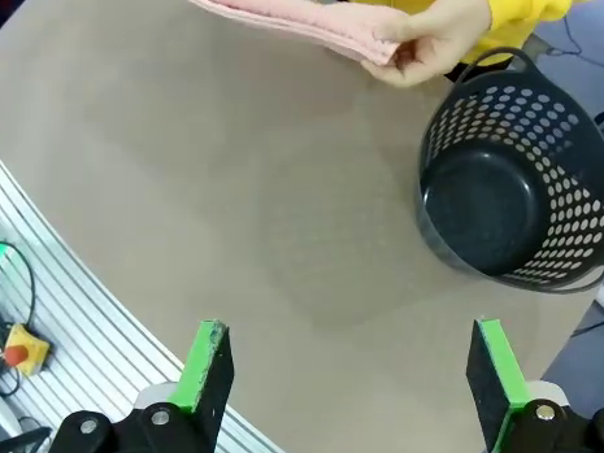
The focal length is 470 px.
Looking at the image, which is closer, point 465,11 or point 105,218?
point 465,11

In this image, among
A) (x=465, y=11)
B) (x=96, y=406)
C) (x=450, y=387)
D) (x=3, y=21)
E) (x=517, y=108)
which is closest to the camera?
(x=465, y=11)

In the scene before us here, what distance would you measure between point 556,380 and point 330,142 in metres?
1.284

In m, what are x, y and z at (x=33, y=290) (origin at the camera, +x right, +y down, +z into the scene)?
(-0.557, 0.133, 0.861)

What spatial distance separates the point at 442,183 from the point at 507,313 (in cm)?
21.7

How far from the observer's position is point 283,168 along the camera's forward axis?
70.0 cm

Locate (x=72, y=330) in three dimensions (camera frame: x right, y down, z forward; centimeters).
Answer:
(-45.6, 20.6, 84.3)

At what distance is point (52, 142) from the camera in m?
0.745

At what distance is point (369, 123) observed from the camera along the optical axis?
699 millimetres

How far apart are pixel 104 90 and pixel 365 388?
647mm

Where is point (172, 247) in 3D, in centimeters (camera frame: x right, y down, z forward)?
(-19.7, 3.2, 69.7)

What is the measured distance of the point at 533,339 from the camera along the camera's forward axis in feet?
2.065

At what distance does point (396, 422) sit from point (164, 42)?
72.0 cm

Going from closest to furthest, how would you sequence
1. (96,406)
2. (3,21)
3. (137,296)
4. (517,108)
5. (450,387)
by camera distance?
(517,108) < (450,387) < (137,296) < (96,406) < (3,21)

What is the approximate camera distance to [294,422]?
2.112ft

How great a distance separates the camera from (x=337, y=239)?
67.7 cm

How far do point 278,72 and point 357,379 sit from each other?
0.486 m

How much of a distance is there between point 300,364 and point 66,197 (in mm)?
467

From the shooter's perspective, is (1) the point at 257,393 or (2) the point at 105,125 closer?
(1) the point at 257,393

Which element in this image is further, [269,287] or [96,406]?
[96,406]

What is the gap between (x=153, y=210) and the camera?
2.324ft

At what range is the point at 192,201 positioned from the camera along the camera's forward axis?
704 millimetres

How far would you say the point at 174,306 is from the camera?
0.683m
